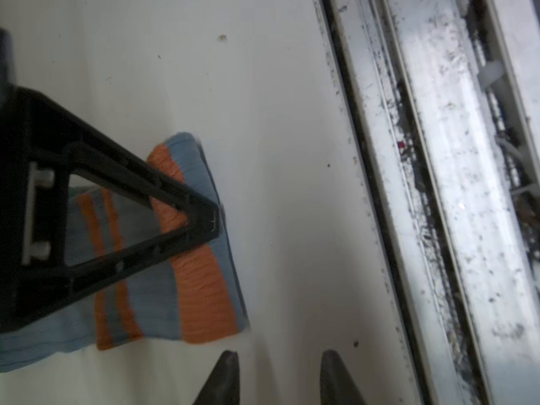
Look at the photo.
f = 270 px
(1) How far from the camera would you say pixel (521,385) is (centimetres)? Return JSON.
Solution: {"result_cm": 9}
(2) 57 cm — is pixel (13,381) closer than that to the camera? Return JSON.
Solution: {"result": true}
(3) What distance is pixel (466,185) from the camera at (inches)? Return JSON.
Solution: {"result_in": 4}
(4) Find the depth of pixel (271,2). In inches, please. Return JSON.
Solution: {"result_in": 5}
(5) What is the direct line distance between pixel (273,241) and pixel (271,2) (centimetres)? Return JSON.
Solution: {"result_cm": 10}
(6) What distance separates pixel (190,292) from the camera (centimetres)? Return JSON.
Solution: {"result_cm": 13}
